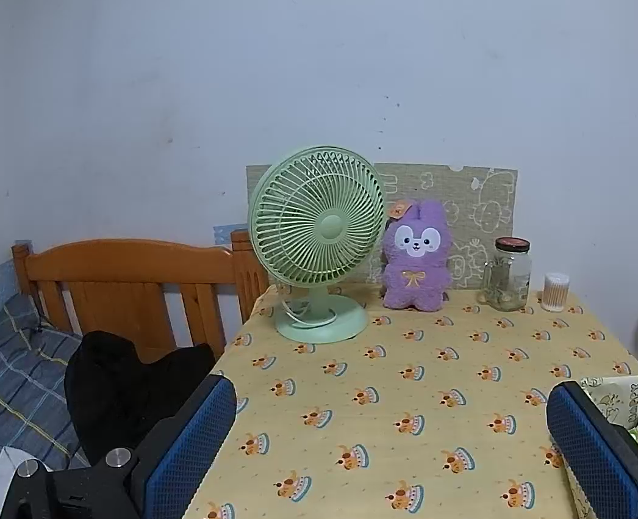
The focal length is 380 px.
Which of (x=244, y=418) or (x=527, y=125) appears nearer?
(x=244, y=418)

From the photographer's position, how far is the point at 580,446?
72mm

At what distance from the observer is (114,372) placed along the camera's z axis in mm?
774

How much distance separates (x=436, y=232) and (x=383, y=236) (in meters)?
0.118

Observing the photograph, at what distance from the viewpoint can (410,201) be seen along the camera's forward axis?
77.4 cm

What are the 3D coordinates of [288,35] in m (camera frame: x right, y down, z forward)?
(-0.087, -0.481, 0.712)

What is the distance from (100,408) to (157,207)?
491 mm

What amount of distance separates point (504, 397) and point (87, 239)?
3.555 feet

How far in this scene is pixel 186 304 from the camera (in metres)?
0.915

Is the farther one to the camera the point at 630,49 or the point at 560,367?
the point at 630,49

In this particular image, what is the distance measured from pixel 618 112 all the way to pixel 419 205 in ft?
1.784

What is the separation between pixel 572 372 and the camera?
0.458 meters

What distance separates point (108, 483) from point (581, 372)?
60.8cm

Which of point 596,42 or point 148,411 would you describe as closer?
point 596,42

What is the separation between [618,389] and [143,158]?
1.023m

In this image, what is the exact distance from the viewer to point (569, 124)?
25.83 inches

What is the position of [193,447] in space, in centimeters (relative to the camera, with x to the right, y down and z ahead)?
(-3.4, 4.7, 8.4)

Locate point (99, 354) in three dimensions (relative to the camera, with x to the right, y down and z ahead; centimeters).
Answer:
(-53.2, 21.3, 76.5)

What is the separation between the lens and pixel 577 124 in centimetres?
65.1

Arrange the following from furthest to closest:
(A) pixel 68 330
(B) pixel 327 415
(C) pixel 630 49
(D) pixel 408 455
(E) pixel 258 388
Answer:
(A) pixel 68 330
(C) pixel 630 49
(E) pixel 258 388
(B) pixel 327 415
(D) pixel 408 455

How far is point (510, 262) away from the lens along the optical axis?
0.663m

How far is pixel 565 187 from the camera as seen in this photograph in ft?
2.294

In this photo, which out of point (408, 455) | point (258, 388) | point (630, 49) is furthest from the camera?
point (630, 49)
